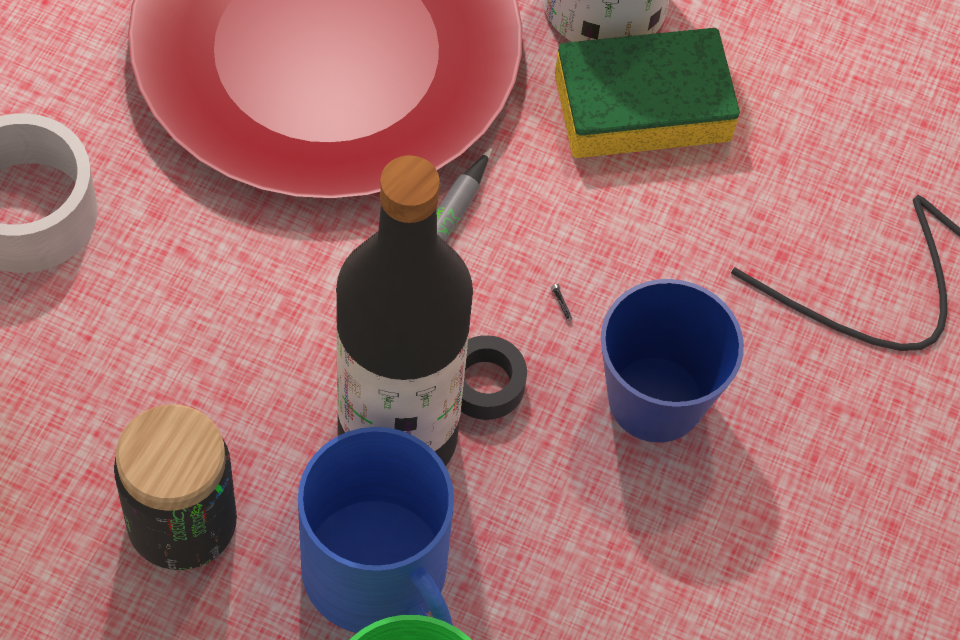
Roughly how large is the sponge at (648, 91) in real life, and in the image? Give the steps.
True span ≈ 11.7 cm
Edges: (560, 101), (732, 83)
Apparent span = √((732 - 560)² + (101 - 83)²) = 173 px
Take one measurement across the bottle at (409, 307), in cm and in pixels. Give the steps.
True span ≈ 7.4 cm
Edges: (336, 300), (470, 314)
Apparent span = √((470 - 336)² + (314 - 300)²) = 135 px
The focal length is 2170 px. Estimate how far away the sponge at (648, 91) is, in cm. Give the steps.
Distance from the camera = focal length × true span / apparent span = 2170 × 11.7 / 173 = 146.8 cm
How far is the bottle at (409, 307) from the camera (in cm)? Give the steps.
Distance from the camera = focal length × true span / apparent span = 2170 × 7.4 / 135 = 118.9 cm
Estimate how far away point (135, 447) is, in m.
1.24
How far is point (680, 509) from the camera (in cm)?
135.3
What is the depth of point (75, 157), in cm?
139.4
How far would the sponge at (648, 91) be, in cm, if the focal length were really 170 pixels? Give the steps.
Distance from the camera = focal length × true span / apparent span = 170 × 11.7 / 173 = 11.5 cm
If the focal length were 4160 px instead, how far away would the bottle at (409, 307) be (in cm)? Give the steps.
Distance from the camera = focal length × true span / apparent span = 4160 × 7.4 / 135 = 228.0 cm
